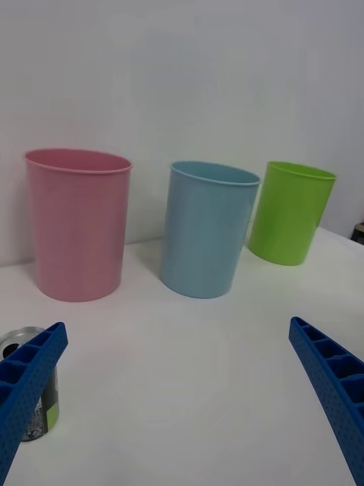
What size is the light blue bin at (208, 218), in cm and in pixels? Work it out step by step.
True span ≈ 26.6 cm
Edges: (201, 298), (216, 164)
Span in the image = sqrt((216 - 201)^2 + (298 - 164)^2) = 135 px
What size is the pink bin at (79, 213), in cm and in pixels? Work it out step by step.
True span ≈ 27.0 cm
Edges: (78, 149), (78, 301)
Span in the image = 301 - 149 = 152 px
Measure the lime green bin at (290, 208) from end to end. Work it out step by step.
True span ≈ 26.7 cm
Edges: (280, 264), (302, 165)
Span in the image = sqrt((302 - 280)^2 + (264 - 165)^2) = 101 px
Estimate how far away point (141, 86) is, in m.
0.573
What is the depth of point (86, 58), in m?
0.501
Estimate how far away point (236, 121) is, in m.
0.745
